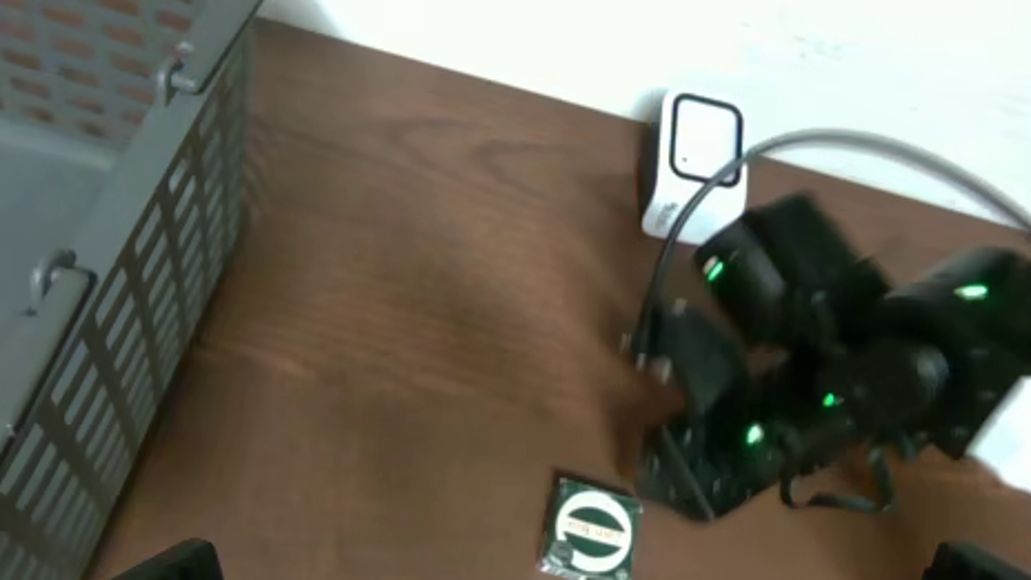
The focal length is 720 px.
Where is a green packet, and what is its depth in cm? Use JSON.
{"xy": [594, 516], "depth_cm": 52.4}
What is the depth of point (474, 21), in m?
0.674
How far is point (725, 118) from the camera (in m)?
0.669
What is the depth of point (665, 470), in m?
0.447
